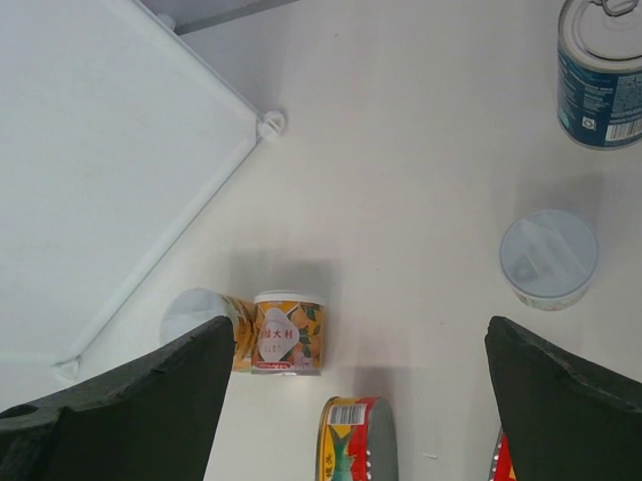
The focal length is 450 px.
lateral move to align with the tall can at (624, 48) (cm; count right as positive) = 17.4
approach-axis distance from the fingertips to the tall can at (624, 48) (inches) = 8.5
